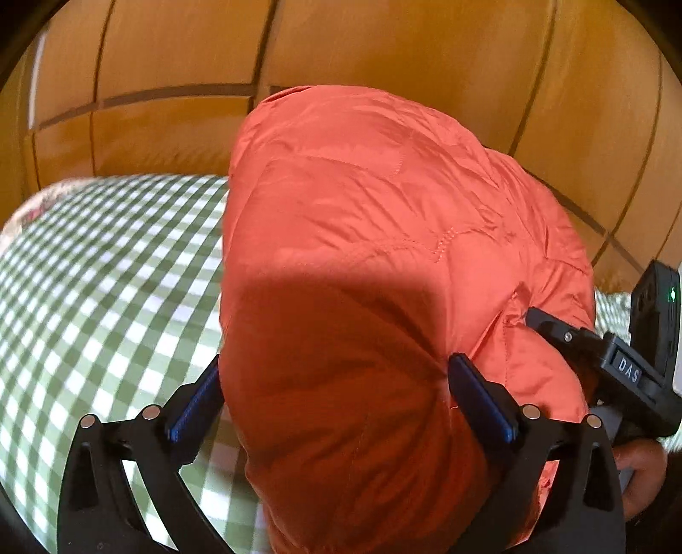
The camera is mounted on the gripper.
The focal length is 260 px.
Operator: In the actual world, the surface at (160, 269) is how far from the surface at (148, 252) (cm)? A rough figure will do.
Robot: The distance is about 3cm.
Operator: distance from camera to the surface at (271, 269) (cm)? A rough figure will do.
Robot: The surface at (271, 269) sits about 9cm away.
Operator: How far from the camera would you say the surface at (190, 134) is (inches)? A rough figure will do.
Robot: 12in, roughly.
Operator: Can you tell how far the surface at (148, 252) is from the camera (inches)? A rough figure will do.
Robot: It's about 8in away.
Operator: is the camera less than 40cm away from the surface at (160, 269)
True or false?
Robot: True.
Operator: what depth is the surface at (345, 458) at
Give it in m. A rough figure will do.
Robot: 0.06m, roughly.
